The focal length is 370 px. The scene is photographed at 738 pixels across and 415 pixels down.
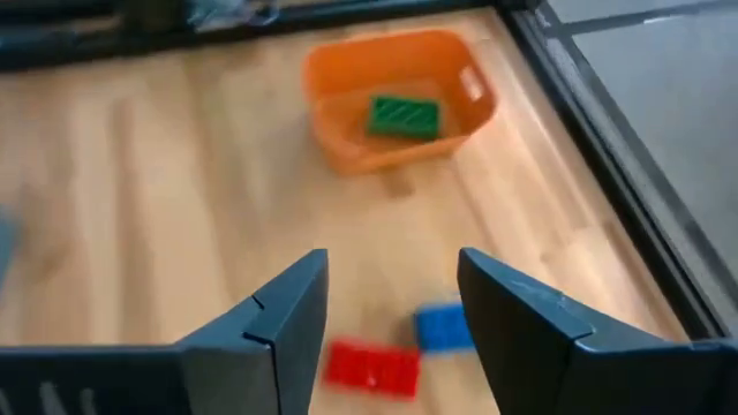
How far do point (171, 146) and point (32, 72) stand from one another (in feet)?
0.452

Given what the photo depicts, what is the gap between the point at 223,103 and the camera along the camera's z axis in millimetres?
334

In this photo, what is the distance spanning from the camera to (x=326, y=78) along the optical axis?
0.324m

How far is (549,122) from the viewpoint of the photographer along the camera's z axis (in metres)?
0.382

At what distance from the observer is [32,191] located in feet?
0.923

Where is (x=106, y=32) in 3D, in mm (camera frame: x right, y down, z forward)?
(-229, -151, 326)

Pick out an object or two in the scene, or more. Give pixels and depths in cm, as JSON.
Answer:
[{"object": "red block", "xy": [371, 366], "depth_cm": 25.5}, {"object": "orange tray", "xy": [345, 156], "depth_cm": 30.6}]

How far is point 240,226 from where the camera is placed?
295 mm

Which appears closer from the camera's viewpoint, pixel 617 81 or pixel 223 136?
pixel 223 136

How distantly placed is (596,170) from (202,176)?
1.192 ft

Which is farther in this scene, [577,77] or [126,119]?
[577,77]

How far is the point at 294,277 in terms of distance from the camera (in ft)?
0.277

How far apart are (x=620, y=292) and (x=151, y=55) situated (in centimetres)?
46.9

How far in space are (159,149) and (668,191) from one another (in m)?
1.742

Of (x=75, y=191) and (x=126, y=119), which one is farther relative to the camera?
(x=126, y=119)

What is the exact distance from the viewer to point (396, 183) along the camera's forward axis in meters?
0.330

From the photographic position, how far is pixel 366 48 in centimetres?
31.6

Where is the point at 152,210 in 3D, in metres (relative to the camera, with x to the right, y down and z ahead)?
(-0.166, 0.004, 0.290)
